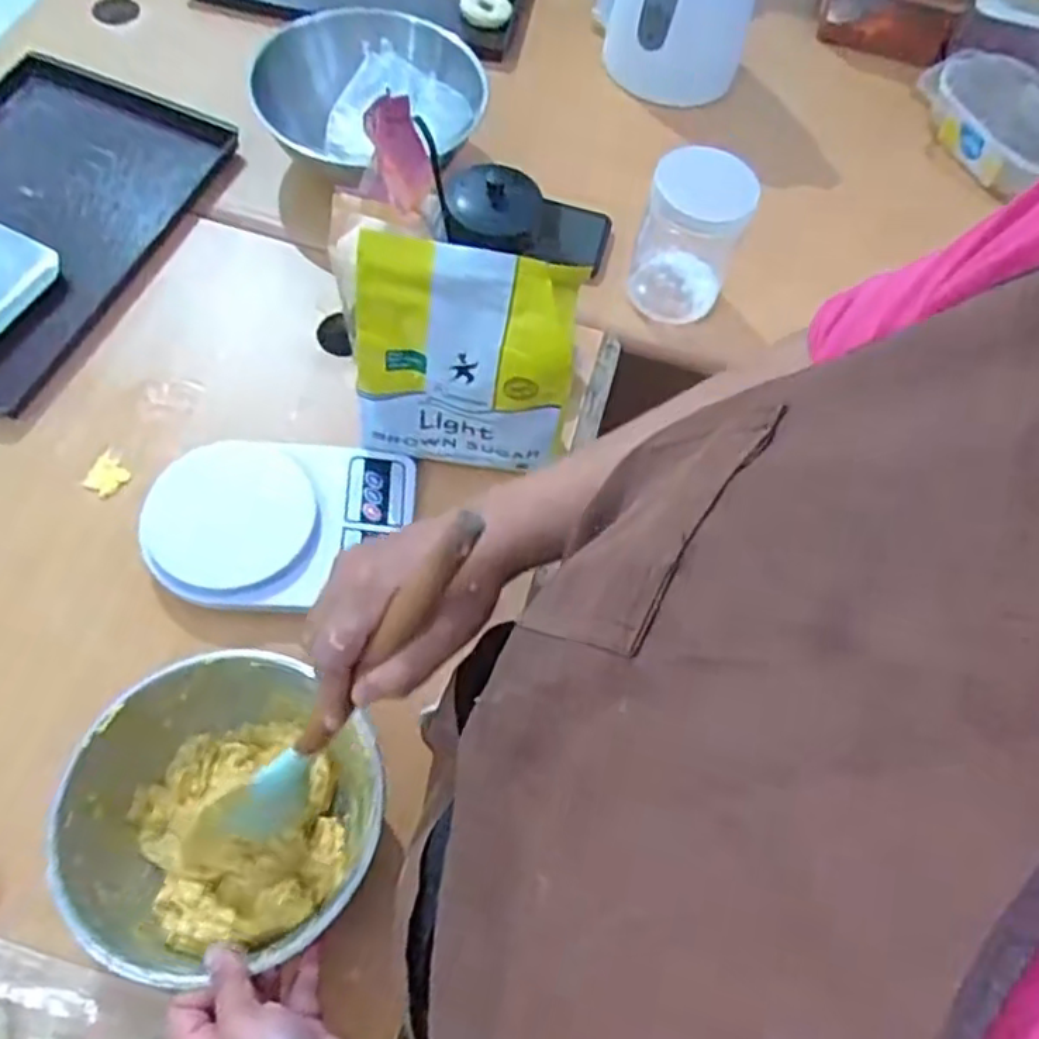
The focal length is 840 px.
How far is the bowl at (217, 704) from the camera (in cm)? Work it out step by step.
Edge pixels: (202, 653), (202, 985)
Real span ≈ 20.9 cm
Apparent span = 985 − 653 = 332 px
Distance from the camera = focal length × real span / apparent span = 840 × 20.9 / 332 = 52.9 cm
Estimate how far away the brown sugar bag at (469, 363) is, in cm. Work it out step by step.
Edge pixels: (471, 247), (471, 466)
Real span ≈ 16.3 cm
Apparent span = 466 − 247 = 219 px
Distance from the camera = focal length × real span / apparent span = 840 × 16.3 / 219 = 62.5 cm
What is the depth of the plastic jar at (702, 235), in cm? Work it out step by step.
Edge pixels: (714, 147), (669, 325)
Real span ≈ 16.6 cm
Apparent span = √((714 − 669)² + (325 − 147)²) = 184 px
Distance from the camera = focal length × real span / apparent span = 840 × 16.6 / 184 = 75.8 cm
